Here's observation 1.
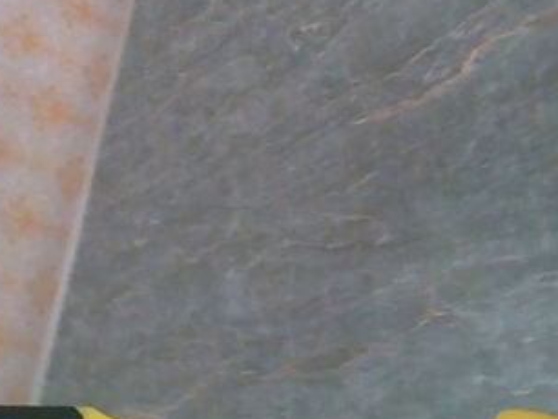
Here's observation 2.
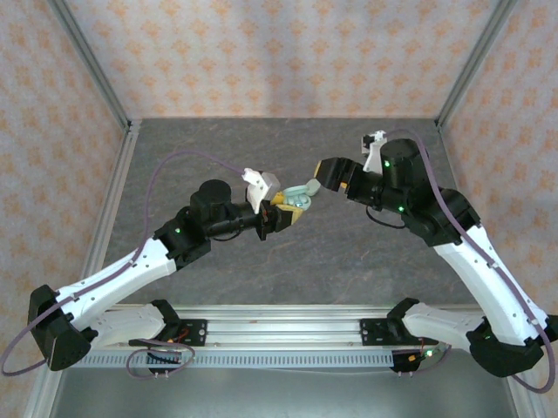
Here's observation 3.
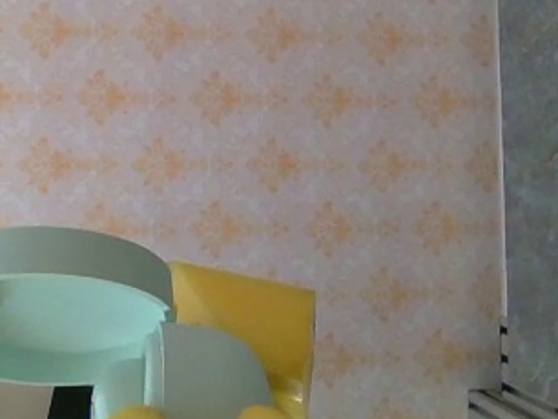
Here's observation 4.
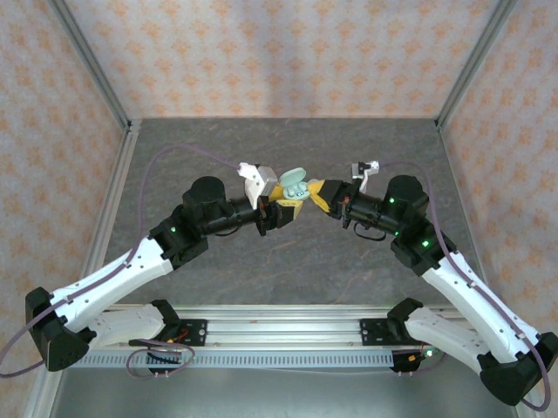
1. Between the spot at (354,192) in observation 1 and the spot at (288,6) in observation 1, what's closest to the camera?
the spot at (354,192) in observation 1
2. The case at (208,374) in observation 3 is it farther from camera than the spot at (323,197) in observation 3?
no
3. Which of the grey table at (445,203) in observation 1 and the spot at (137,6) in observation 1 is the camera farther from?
the spot at (137,6) in observation 1
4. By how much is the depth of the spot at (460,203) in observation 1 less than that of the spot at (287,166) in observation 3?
28.7 cm
